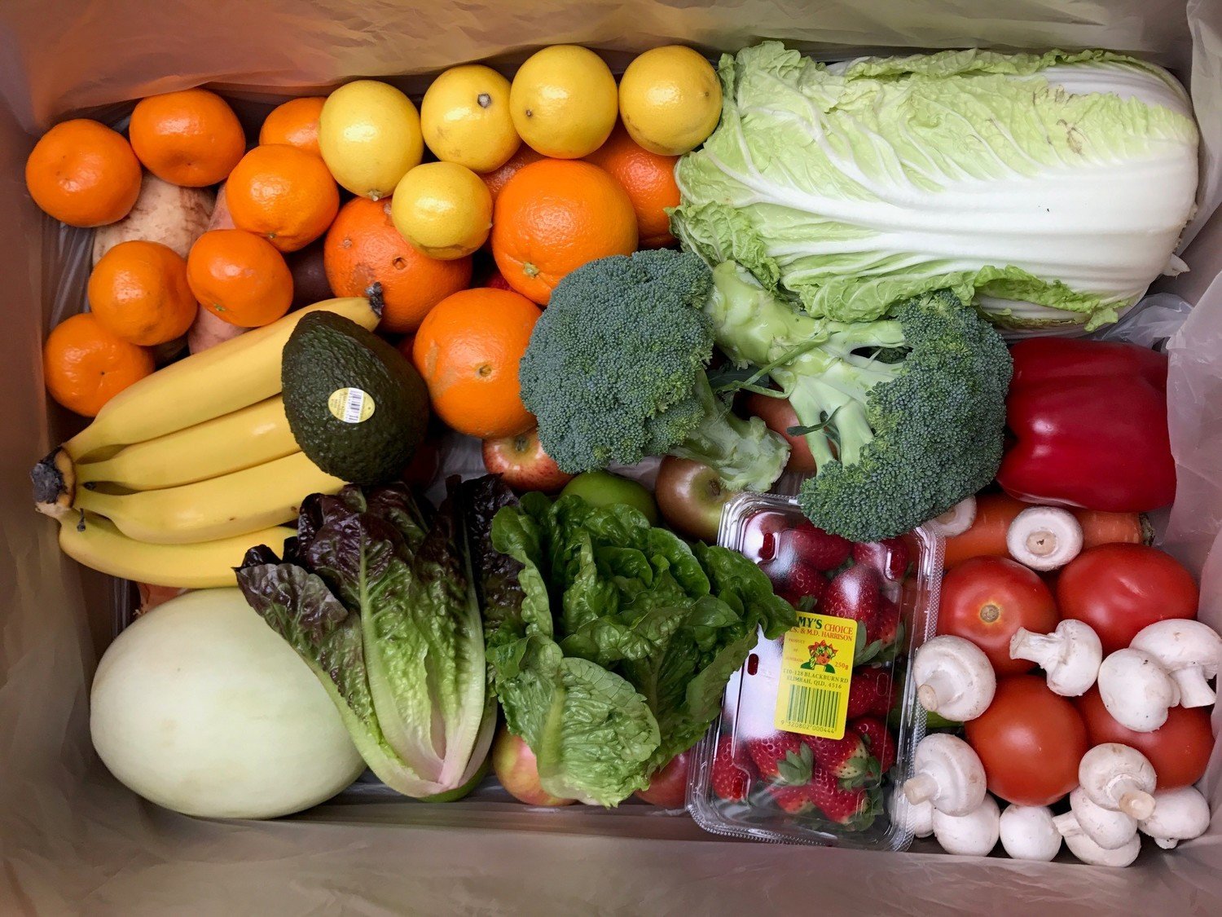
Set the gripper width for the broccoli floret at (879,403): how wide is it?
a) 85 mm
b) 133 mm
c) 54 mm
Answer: b) 133 mm
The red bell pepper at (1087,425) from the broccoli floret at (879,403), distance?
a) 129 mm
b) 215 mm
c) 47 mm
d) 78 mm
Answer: a) 129 mm
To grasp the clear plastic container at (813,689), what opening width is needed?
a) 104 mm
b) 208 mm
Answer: a) 104 mm
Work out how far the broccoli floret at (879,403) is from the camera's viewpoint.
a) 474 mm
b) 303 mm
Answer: a) 474 mm
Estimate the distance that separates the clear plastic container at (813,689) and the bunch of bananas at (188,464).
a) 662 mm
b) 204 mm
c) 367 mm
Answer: c) 367 mm
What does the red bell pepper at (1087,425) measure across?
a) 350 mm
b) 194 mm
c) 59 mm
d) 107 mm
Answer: d) 107 mm
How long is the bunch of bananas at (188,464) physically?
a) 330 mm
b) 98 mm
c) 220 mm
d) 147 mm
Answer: c) 220 mm
